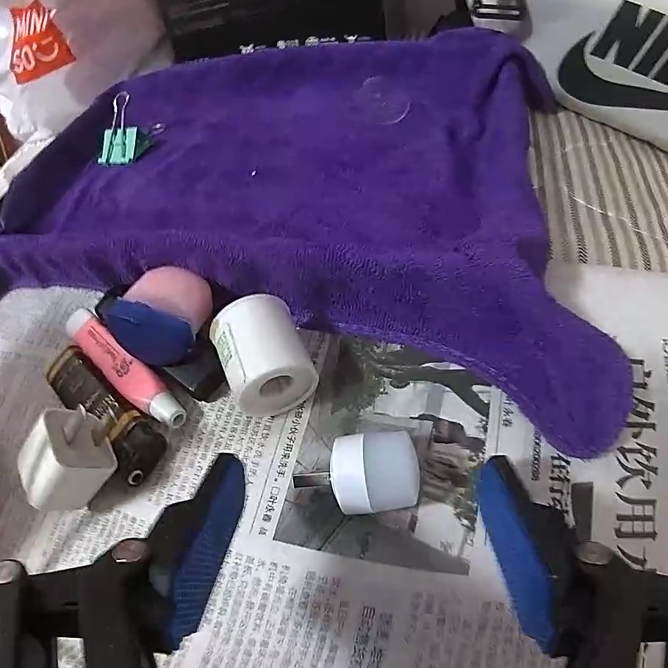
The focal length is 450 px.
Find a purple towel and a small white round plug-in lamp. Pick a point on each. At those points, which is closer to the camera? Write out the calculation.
Purple towel: pixel (317, 192), depth ≈ 21.4 cm
Small white round plug-in lamp: pixel (373, 462), depth ≈ 12.3 cm
Compare the depths: 12.3 < 21.4
Closer: small white round plug-in lamp
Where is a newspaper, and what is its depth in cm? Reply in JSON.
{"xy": [427, 655], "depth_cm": 10.3}
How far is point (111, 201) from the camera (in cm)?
24.7
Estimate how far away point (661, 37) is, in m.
0.156
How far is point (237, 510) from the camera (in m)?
0.107
